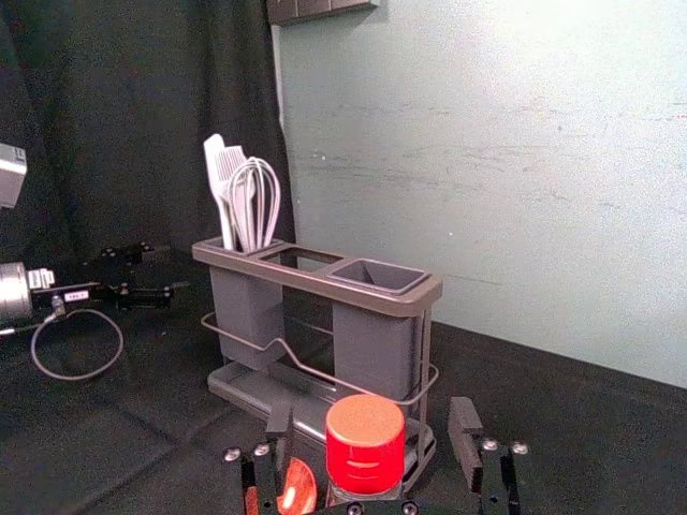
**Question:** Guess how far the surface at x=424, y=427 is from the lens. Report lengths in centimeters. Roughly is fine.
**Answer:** About 33 centimeters from the camera.

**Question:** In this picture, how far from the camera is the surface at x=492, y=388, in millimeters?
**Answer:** Maybe 443 millimeters.

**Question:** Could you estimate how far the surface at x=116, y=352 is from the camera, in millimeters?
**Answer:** I'd say 523 millimeters.

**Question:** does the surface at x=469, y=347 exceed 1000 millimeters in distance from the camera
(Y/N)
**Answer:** N

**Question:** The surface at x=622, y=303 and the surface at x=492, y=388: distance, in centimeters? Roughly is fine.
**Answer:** I get 42 centimeters.

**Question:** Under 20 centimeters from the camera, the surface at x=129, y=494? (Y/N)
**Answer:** N

